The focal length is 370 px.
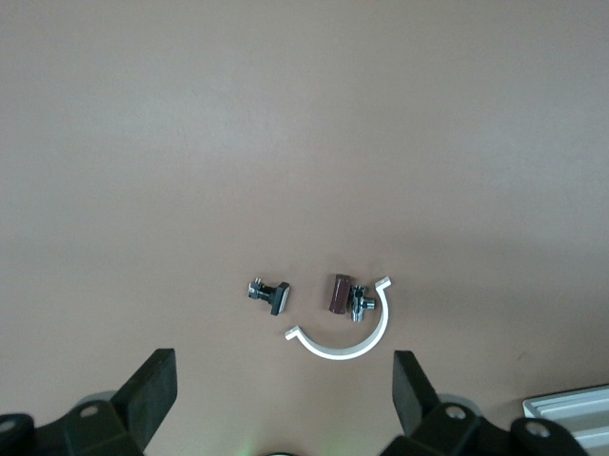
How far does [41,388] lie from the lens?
26.88 inches

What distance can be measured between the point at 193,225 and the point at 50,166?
0.26m

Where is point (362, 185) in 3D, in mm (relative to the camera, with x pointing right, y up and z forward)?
(88, 75, 596)

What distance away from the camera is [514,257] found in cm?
60.1

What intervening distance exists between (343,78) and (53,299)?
24.84 inches

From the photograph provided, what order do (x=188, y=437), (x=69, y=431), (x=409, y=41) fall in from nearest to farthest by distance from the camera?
(x=69, y=431) → (x=409, y=41) → (x=188, y=437)

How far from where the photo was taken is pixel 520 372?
2.073 ft

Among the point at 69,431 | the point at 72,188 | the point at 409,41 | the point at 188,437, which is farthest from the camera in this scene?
the point at 188,437

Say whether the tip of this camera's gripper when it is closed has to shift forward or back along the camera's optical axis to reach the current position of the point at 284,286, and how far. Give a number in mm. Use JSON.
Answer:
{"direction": "forward", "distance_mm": 451}

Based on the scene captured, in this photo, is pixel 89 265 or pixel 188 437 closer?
pixel 89 265

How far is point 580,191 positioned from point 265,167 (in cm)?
50.3

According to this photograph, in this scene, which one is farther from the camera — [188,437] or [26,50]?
[188,437]

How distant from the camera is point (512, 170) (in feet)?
1.90

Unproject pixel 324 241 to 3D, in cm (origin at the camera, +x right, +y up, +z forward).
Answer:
(2.9, -1.6, 61.4)

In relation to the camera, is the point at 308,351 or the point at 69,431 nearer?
the point at 69,431

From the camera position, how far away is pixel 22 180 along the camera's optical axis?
2.042 ft

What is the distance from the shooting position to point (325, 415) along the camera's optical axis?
66.3 cm

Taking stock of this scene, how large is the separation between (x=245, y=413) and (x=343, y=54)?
638 millimetres

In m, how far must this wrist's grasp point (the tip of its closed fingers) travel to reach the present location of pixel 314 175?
0.46

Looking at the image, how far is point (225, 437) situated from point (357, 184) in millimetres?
522

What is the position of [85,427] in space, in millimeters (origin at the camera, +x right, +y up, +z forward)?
(-62, -55, 102)

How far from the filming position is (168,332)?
0.65 metres

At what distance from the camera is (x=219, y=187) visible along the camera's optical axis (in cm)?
60.8

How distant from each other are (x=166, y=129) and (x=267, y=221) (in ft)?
0.73

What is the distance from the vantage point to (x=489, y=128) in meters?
0.57

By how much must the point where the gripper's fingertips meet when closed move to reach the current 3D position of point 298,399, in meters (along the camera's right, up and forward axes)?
(-0.006, -0.239, 0.497)

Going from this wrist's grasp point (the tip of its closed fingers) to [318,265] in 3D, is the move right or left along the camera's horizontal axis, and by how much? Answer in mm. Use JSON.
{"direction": "right", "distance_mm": 28}
